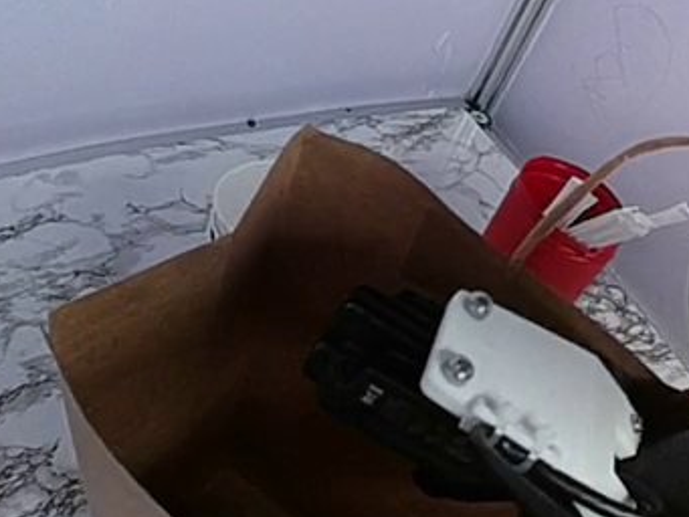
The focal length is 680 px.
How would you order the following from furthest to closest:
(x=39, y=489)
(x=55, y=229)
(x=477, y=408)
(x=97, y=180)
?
1. (x=97, y=180)
2. (x=55, y=229)
3. (x=39, y=489)
4. (x=477, y=408)

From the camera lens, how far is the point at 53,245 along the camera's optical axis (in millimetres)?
567

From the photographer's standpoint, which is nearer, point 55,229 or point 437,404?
point 437,404

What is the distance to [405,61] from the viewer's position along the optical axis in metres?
0.823

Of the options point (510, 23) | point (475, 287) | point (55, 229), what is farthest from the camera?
point (510, 23)

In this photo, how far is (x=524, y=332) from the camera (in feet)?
0.541

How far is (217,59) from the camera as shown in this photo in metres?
0.684

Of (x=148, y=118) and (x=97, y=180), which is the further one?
(x=148, y=118)

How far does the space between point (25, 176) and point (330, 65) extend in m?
0.358

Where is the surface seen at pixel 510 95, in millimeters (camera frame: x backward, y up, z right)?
(-910, 228, 225)

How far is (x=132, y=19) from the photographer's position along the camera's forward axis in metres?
0.595

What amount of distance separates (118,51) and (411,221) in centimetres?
49.9

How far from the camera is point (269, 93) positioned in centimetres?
75.6

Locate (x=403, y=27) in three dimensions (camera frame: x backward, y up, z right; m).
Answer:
(-0.774, 0.273, 0.063)

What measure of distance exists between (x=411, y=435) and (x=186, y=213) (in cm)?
51.7

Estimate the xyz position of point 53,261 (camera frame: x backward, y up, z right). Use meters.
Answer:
(-0.556, 0.000, -0.252)

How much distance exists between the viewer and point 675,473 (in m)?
0.156

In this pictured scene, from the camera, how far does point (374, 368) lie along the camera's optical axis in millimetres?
151

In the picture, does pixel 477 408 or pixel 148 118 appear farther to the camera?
pixel 148 118

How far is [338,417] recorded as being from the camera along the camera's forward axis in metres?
0.157

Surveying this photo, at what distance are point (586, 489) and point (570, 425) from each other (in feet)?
0.053

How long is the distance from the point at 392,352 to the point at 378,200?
0.254ft

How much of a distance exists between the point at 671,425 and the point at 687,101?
59.7 centimetres
